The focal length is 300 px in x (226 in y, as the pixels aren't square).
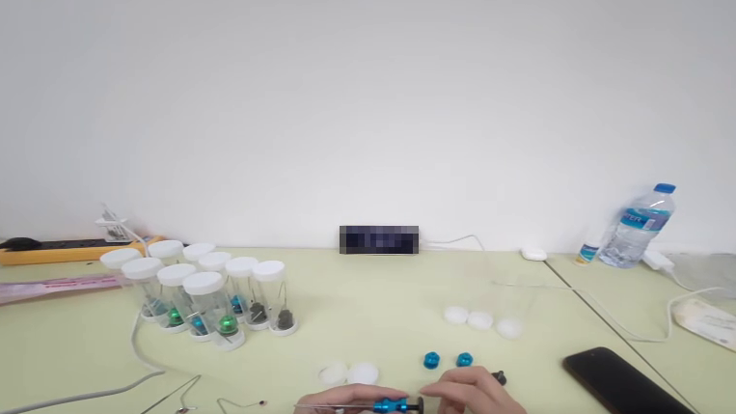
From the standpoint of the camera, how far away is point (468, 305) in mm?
430

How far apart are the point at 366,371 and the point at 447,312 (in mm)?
161

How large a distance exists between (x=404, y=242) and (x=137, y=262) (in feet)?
1.352

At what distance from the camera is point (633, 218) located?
0.531 meters

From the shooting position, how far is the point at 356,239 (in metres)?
0.637

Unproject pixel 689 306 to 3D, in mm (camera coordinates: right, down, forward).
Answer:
(524, 212, 403)

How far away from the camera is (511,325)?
387 mm

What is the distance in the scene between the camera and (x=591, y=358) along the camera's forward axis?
0.316 m

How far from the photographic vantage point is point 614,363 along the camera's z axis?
11.95 inches

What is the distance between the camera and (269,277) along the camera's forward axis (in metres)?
0.348

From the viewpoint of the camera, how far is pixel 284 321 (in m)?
0.403

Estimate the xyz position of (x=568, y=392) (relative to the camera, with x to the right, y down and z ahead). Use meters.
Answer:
(0.224, 0.277, 0.282)

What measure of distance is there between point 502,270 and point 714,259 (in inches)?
20.81

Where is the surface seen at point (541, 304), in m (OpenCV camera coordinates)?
(0.276, 0.206, 0.432)

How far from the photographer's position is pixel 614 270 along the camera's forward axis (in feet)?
1.805

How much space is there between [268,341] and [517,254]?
510 mm
